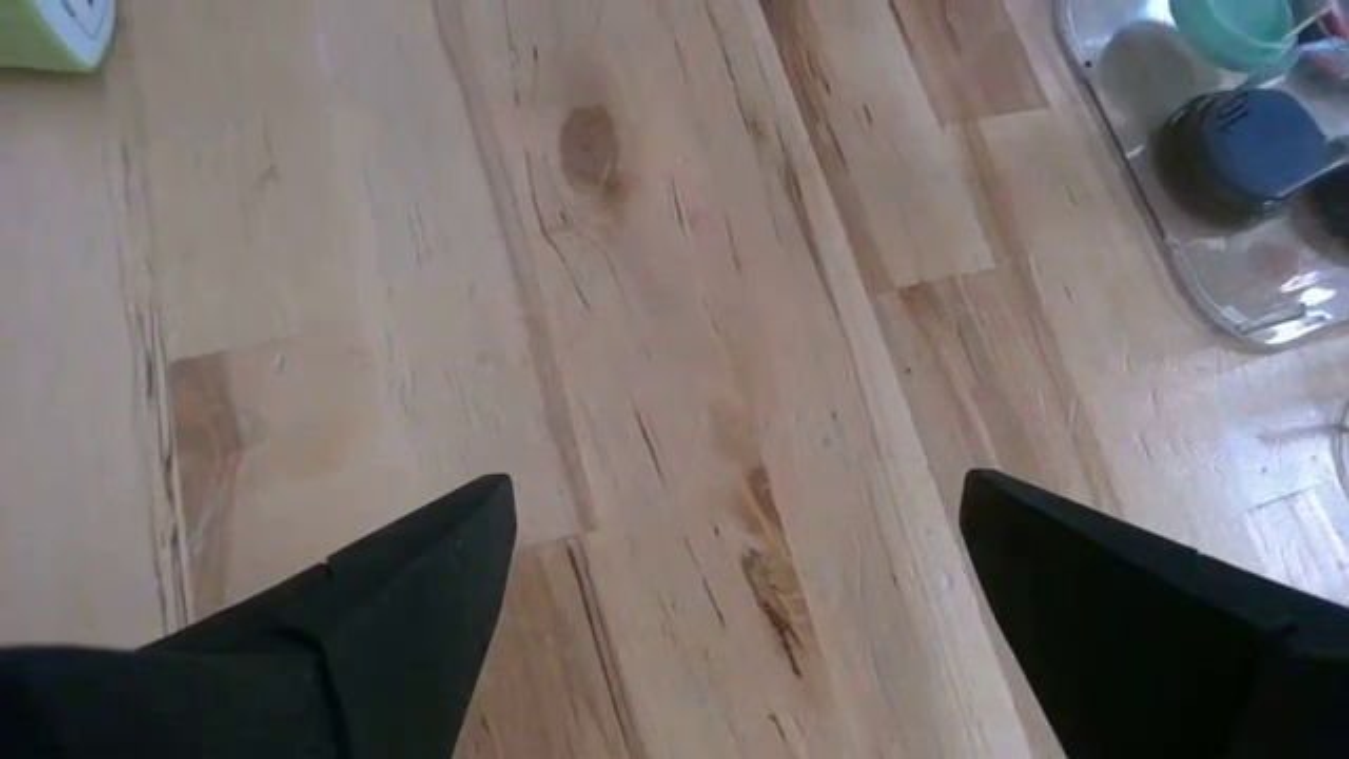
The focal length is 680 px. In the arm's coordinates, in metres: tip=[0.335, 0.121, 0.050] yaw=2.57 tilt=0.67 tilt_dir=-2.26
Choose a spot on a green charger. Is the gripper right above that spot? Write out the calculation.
Green charger: at (53, 30)
Going straight down, the gripper lands at: (707, 529)
Gap right in the picture ~ -0.156 m
Gap up in the picture ~ 0.108 m
Picture right, in the arm's axes = (cos(yaw), sin(yaw)) = (cos(2.57), sin(2.57)) = (-0.841, 0.541)
Picture up, in the arm's axes = (-sin(yaw), cos(yaw)) = (-0.541, -0.841)
Move = gap right * picture right + gap up * picture up = -0.156 * (-0.841, 0.541) + 0.108 * (-0.541, -0.841) = (0.073, -0.175) m
New position = tip + move = (0.335, 0.121) + (0.073, -0.175) = (0.408, -0.054) m
Length of the move = sqrt(0.073**2 + (-0.175)**2) = 0.190 m
Lined up (within 0.02 m)? 0.190 >= 0.02, so no
